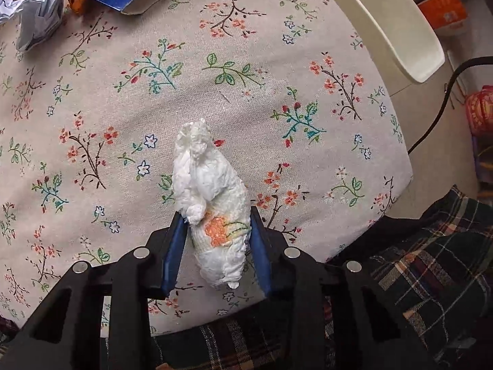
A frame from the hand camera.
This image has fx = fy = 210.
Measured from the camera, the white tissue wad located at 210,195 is 10.3cm away.
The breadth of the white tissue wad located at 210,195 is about 3.6cm.
